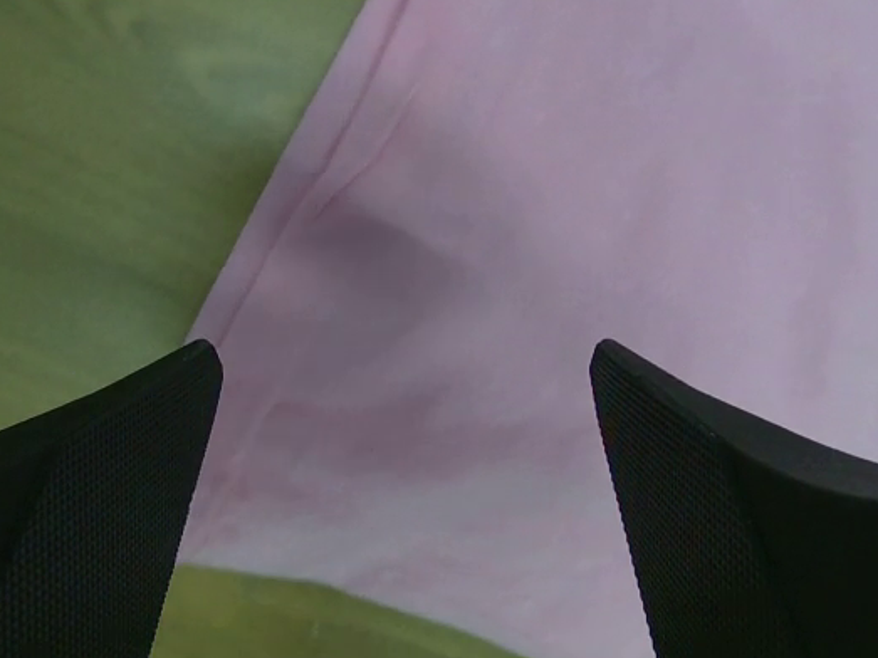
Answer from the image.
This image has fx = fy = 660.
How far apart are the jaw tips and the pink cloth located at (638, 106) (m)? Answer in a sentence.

The distance separating the pink cloth located at (638, 106) from the fingertips is 0.103 metres.

